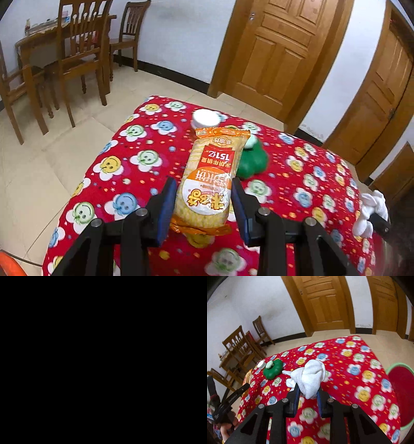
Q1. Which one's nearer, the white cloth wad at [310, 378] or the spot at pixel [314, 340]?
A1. the white cloth wad at [310, 378]

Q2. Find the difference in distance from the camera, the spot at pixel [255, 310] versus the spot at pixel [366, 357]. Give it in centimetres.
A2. 108 centimetres

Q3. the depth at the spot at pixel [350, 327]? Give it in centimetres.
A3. 115 centimetres

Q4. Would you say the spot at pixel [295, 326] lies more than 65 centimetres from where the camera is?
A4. yes

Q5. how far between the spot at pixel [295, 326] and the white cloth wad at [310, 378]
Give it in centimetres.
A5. 161 centimetres

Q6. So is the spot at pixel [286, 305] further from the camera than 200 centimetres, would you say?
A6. no

